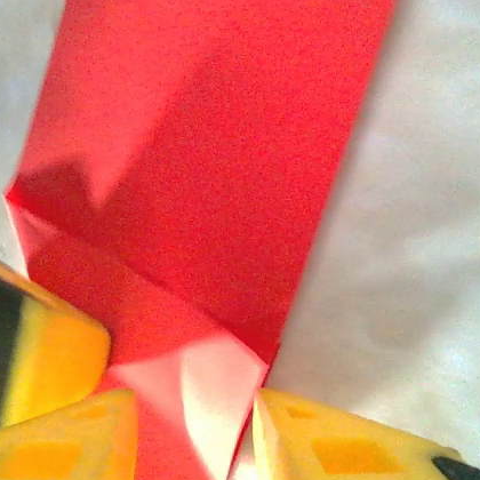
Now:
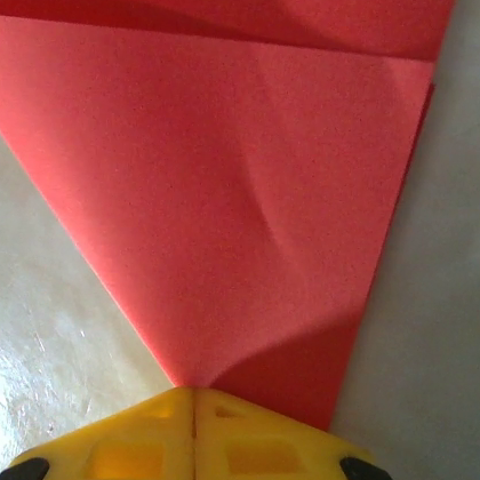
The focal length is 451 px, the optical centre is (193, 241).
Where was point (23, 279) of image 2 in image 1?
out of view
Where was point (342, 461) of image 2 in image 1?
on the gripper
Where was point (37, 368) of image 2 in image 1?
out of view
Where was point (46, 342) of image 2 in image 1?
out of view
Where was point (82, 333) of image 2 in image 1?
hidden
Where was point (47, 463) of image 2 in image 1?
on the gripper
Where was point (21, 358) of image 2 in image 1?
out of view
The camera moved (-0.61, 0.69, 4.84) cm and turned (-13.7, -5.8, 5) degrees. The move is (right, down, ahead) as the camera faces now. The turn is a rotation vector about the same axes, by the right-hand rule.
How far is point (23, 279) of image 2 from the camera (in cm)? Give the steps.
Same point in image 1: out of view, so can't triangulate
Estimated depth ≈ 11.4 cm
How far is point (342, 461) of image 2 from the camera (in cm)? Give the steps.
Same point in image 1: it moves with the camera, so can't triangulate
Estimated depth ≈ 6.3 cm
